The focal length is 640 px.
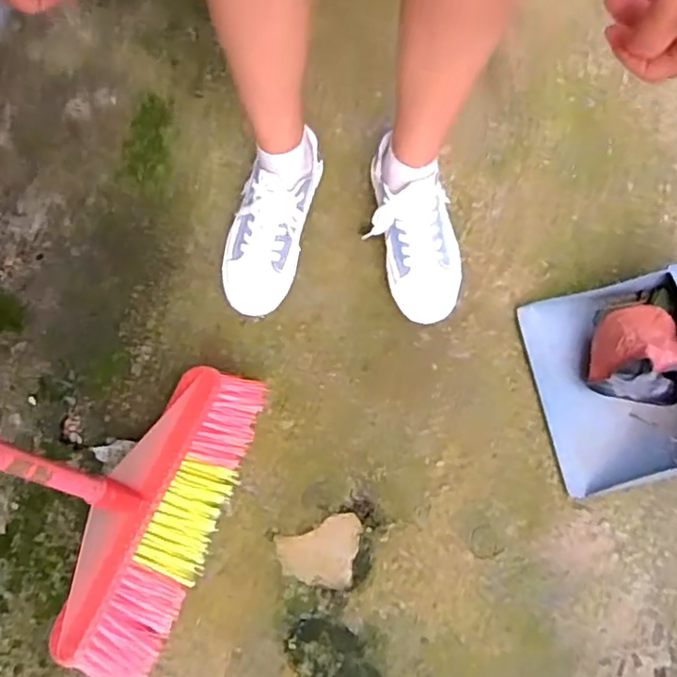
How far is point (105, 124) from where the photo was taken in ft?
2.977

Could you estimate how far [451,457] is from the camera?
777mm

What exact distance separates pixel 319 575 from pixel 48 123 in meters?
0.710

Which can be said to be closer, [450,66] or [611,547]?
[450,66]

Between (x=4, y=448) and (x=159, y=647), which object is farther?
(x=159, y=647)

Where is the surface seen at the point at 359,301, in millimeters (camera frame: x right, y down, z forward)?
(28, -49, 848)

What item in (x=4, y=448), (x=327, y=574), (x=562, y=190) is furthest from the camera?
(x=562, y=190)

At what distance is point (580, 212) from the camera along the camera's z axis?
2.917 feet

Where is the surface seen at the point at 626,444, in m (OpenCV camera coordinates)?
(0.342, 0.125, 0.757)

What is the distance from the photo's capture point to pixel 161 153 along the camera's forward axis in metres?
0.900

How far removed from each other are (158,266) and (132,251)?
0.041m

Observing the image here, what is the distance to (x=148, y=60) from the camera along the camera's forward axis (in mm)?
940

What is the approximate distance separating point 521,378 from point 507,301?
0.354 feet

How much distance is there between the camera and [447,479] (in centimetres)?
76.8

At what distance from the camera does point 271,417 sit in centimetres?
78.9

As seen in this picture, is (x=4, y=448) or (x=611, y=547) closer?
(x=4, y=448)

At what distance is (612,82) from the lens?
3.098ft

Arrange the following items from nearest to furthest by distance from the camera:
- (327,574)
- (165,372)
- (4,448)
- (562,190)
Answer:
(4,448)
(327,574)
(165,372)
(562,190)

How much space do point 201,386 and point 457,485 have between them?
32.4cm

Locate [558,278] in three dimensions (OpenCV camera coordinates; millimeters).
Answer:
(294, -80, 855)

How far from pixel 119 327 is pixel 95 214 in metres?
0.166

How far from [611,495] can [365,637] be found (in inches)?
13.02

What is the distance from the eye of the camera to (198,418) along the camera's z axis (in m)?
0.684
